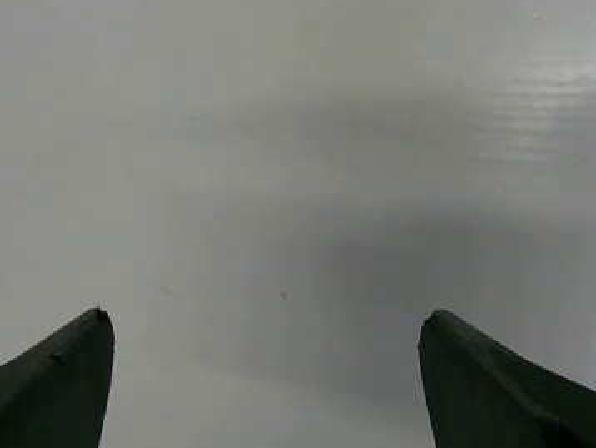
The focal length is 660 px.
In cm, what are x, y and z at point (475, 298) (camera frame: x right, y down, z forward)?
(7.0, 3.0, 26.0)

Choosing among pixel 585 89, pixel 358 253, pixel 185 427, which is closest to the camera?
pixel 585 89

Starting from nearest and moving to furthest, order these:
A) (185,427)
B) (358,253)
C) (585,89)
1. (585,89)
2. (358,253)
3. (185,427)

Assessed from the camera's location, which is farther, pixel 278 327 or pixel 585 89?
pixel 278 327

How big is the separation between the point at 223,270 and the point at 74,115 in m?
0.11

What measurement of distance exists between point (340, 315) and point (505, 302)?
69mm

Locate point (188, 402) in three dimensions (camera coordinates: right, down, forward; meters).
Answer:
(-0.054, 0.088, 0.323)

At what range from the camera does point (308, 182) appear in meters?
0.28

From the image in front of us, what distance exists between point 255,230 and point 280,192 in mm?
22

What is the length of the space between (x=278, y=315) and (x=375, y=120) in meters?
0.10

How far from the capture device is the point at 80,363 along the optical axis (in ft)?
0.40

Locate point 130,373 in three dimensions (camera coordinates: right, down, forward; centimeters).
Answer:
(-8.7, 7.8, 33.6)

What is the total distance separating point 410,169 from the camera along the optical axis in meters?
0.27

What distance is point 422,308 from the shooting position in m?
0.27

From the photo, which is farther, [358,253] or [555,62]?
[358,253]

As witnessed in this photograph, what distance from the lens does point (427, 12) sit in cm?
25.5

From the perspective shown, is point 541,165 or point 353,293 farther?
point 353,293

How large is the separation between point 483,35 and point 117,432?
0.26 m

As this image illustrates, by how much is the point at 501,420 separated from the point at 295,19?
8.48 inches

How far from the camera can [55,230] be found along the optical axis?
0.34m

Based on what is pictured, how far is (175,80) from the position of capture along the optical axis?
30.4cm

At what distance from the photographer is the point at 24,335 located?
1.195ft

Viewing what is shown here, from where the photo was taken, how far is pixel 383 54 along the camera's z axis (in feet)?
0.86
